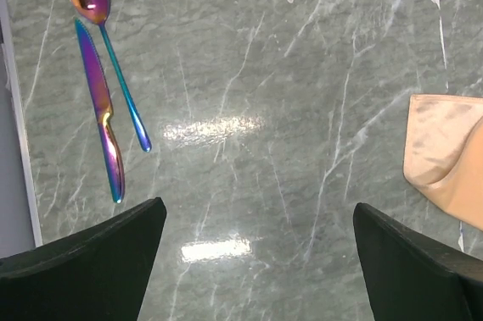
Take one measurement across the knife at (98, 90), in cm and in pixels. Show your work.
Real span ≈ 20.4 cm
Opposite edges: (84, 25), (122, 198)
Span in pixels = sqrt((122 - 84)^2 + (198 - 25)^2) = 177 px
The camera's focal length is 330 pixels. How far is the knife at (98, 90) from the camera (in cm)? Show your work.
Depth = focal length * real span / span in pixels = 330 * 20.4 / 177 = 38.0 cm
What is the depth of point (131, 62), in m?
0.384
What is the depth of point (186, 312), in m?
0.398
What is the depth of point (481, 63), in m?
0.403
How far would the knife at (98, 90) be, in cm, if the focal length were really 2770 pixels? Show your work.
Depth = focal length * real span / span in pixels = 2770 * 20.4 / 177 = 319.3 cm
